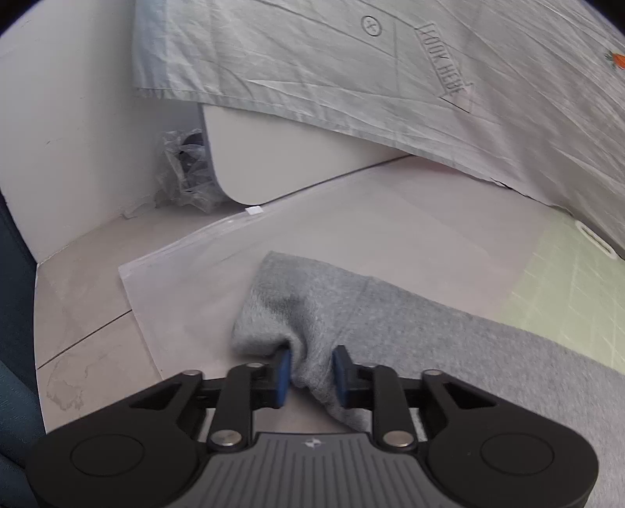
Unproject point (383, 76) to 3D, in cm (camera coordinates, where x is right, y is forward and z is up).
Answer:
(8.9, 28.1, 25.4)

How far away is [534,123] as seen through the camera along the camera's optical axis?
295mm

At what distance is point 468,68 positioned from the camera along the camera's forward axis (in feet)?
0.941

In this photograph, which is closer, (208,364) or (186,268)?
(208,364)

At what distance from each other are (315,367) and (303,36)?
0.297 meters

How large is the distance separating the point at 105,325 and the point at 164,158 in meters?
0.188

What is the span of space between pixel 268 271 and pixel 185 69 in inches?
7.27

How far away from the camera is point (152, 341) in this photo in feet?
0.572

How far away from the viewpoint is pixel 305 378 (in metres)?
0.145

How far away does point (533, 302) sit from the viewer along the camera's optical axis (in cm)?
20.6

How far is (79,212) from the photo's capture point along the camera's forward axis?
240mm

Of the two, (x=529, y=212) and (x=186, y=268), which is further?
(x=529, y=212)

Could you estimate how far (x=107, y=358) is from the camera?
16.1 cm

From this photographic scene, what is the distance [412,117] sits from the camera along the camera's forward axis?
1.063 feet

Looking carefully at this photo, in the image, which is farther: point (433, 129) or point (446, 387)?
point (433, 129)

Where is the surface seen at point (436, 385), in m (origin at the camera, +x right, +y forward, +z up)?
(0.040, 0.084, -0.032)

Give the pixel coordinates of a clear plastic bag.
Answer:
(184, 281)

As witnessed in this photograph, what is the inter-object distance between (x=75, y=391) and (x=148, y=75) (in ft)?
0.793
